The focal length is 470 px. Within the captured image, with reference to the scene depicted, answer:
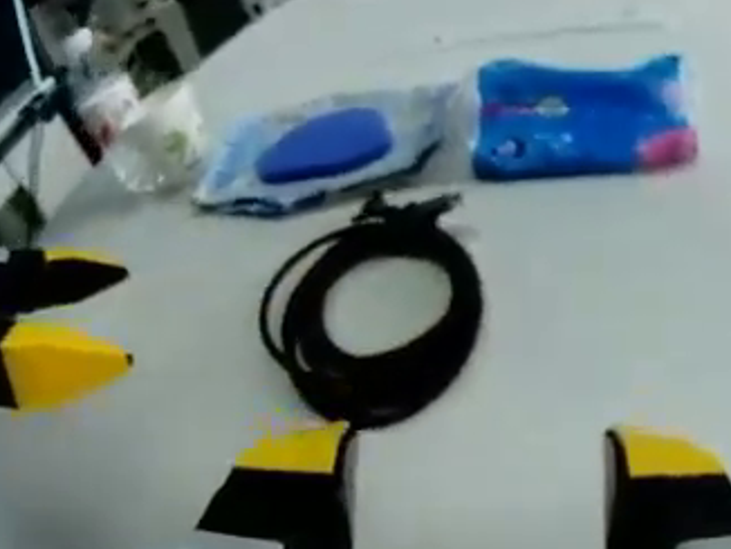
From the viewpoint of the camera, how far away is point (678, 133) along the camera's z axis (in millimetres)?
204

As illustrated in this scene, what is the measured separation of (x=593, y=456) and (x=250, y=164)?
32.2 cm

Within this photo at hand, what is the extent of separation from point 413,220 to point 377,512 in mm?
143

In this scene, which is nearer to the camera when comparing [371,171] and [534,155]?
[534,155]

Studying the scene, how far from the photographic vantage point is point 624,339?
0.165 m

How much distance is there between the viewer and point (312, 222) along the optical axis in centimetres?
29.6

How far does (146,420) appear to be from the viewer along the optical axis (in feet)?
0.787

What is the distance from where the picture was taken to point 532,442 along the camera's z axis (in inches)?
6.16

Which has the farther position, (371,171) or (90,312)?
(90,312)

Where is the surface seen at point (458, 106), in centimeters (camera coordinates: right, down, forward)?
(6.0, -11.2, 29.7)

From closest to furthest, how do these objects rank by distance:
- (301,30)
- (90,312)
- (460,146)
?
(460,146) → (90,312) → (301,30)

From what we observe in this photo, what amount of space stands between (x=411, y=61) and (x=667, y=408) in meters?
0.385

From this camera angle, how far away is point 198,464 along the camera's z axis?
0.208m

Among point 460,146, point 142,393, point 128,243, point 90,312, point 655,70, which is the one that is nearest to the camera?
point 655,70

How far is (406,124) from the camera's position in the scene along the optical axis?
12.48 inches

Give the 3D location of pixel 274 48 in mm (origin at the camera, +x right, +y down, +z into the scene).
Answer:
(-151, -332, 650)

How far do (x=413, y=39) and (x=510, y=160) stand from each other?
0.288m

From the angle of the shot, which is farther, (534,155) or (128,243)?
(128,243)

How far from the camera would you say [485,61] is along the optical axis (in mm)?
369

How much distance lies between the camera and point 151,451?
22.4cm

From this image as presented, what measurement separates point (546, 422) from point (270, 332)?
0.479 feet

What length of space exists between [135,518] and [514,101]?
1.043 feet

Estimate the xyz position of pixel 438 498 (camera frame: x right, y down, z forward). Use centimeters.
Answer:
(2.2, 8.2, 15.7)
